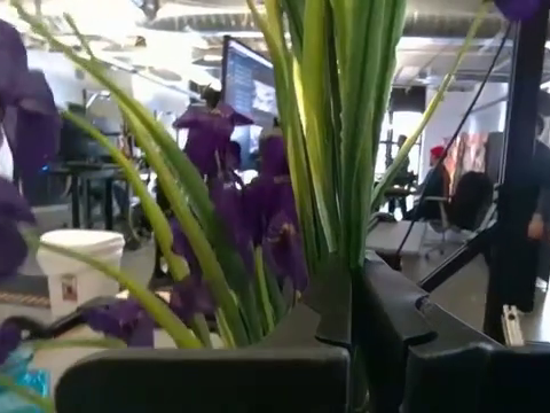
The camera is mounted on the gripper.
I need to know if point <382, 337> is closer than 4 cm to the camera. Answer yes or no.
No.
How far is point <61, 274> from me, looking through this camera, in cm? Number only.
231
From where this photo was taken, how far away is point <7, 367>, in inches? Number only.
14
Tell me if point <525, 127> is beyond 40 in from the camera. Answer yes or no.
No.
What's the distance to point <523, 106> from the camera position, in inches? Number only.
20
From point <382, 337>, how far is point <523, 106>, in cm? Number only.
59
